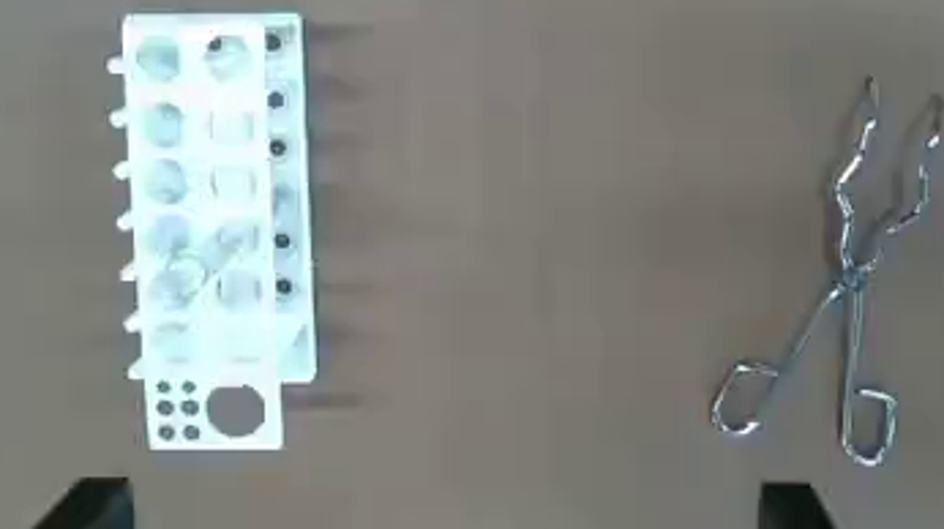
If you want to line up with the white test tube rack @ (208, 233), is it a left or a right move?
Left.
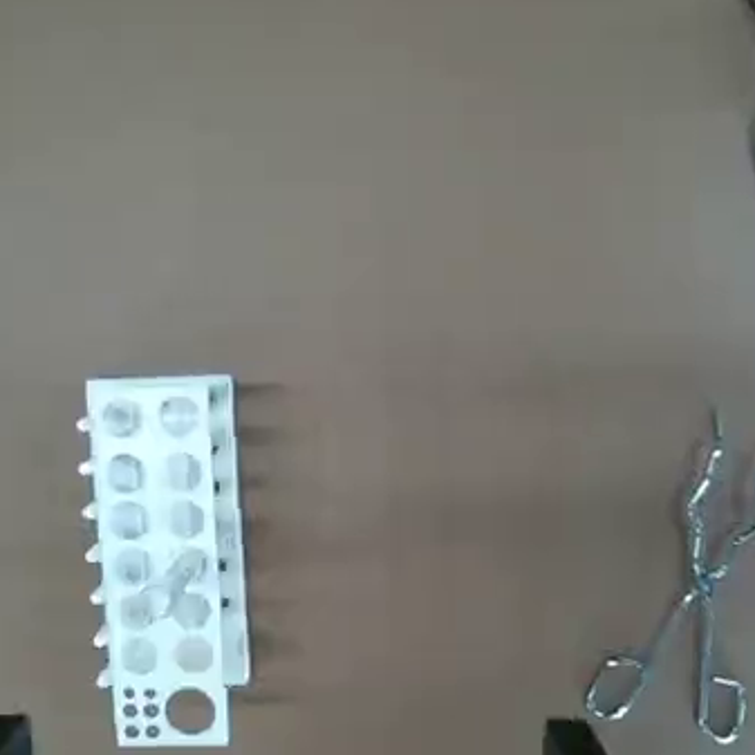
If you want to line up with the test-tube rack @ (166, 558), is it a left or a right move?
Left.
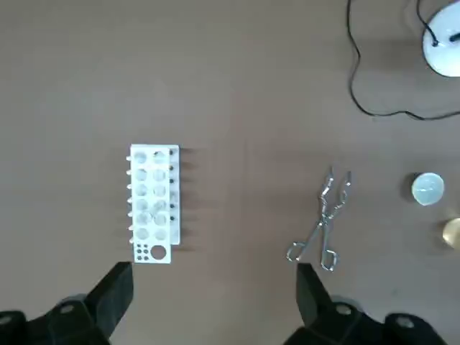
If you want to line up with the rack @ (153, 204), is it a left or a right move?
Left.
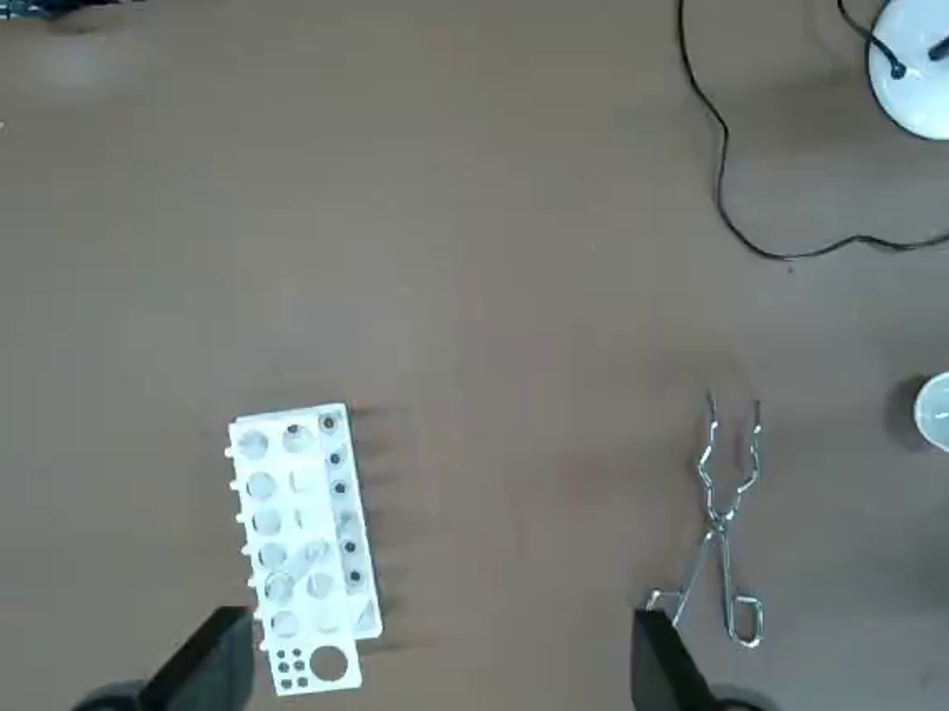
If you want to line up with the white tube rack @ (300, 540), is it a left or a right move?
Left.
